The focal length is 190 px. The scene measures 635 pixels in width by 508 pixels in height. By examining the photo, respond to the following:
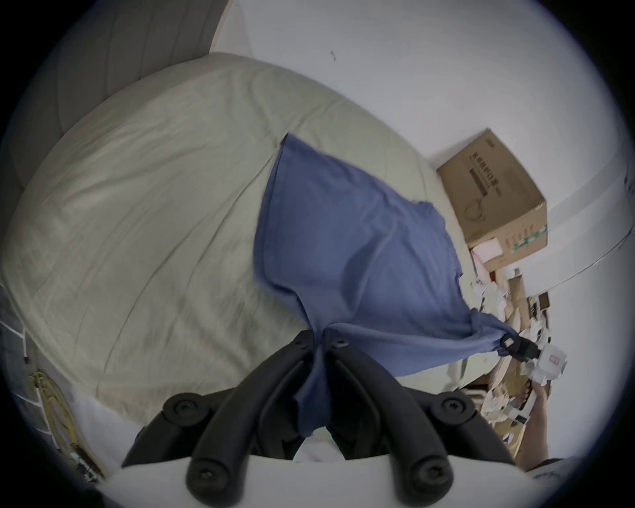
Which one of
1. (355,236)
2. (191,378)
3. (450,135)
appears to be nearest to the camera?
(191,378)

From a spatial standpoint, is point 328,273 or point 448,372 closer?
point 328,273

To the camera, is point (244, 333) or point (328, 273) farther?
point (328, 273)

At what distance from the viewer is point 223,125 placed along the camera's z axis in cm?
27.2

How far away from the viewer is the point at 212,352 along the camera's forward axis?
15.6 centimetres

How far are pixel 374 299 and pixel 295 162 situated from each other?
0.272m

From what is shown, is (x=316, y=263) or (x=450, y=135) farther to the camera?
(x=450, y=135)

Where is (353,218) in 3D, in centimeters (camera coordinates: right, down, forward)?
(6.3, -6.4, 32.5)

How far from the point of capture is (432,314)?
1.182 ft

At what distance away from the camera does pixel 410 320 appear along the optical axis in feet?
1.025

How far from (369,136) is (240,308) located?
0.682m

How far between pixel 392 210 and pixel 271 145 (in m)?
0.295

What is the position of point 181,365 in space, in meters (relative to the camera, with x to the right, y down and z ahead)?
(-0.136, 0.111, 0.134)

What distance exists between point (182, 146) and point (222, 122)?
4.11 inches

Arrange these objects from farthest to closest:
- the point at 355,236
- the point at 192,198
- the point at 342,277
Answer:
1. the point at 355,236
2. the point at 342,277
3. the point at 192,198

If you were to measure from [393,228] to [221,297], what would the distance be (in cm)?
34.5

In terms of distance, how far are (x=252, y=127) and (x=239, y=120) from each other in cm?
3.5

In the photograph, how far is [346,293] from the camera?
257 millimetres

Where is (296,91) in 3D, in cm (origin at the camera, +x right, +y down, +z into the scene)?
(-7.5, -56.5, 48.8)

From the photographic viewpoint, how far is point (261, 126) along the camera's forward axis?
0.320 metres

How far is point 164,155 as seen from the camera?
197 mm

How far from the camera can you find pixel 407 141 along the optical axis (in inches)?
35.57

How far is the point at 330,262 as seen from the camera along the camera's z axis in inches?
10.43
